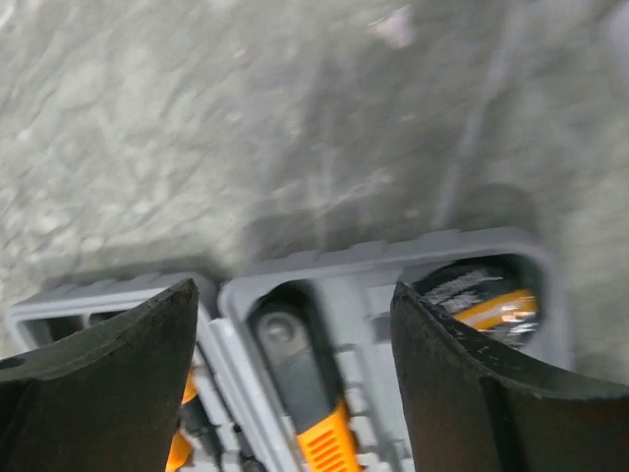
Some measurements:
viewer distance to the spot at pixel (203, 358) (centimetres) = 19.2
viewer distance to the spot at pixel (333, 395) (centimetres) = 18.4
viewer distance to the spot at pixel (257, 204) (centimetres) = 17.1
viewer distance to the spot at pixel (447, 283) (centimetres) = 14.8
viewer distance to the spot at pixel (460, 248) (centimetres) = 14.5
viewer distance to the spot at pixel (427, 272) (centimetres) = 15.2
the spot at pixel (184, 332) distance from lens (centimetres) = 13.0
3D distance between the spot at pixel (184, 332) and the spot at pixel (333, 395) (centimetres) = 8.3
